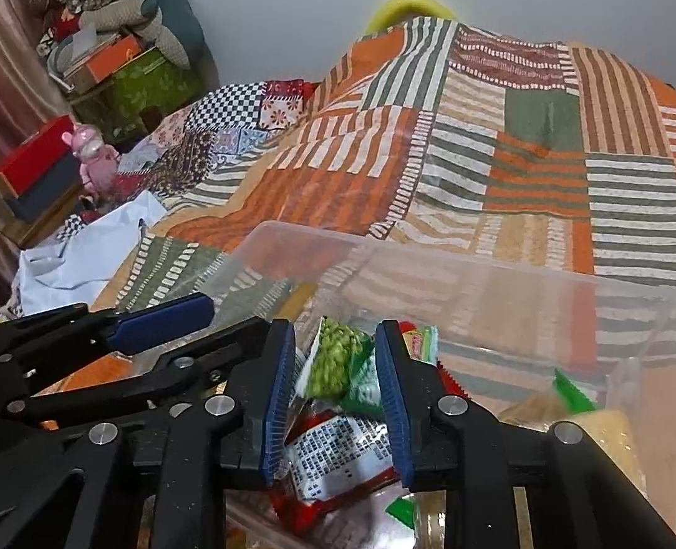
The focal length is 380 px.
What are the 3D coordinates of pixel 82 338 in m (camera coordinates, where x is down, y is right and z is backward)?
(0.030, -0.108, -0.137)

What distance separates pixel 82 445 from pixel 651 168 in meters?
0.502

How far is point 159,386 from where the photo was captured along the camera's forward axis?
103 millimetres

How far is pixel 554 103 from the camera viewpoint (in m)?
0.407

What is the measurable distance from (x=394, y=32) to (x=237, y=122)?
458 mm

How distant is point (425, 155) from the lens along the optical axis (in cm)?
39.7

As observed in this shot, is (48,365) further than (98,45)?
No

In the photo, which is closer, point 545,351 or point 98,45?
point 545,351

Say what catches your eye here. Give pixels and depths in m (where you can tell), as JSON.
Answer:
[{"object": "red-and-white pack", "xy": [337, 456], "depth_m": 0.169}, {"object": "clear plastic bin", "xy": [655, 319]}, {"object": "pink toy", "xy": [93, 157], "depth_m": 0.821}]

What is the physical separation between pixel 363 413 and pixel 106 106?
1545mm

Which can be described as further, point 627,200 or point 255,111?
point 255,111

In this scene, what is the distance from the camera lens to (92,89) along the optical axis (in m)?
1.125

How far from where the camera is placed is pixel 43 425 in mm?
83

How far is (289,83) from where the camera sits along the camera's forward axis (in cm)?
83.6

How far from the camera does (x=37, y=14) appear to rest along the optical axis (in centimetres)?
110.8

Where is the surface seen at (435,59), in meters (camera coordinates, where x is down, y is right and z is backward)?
(-0.288, 0.135, -0.453)

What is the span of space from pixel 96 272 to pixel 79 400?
60.8cm

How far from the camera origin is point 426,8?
1.065 m
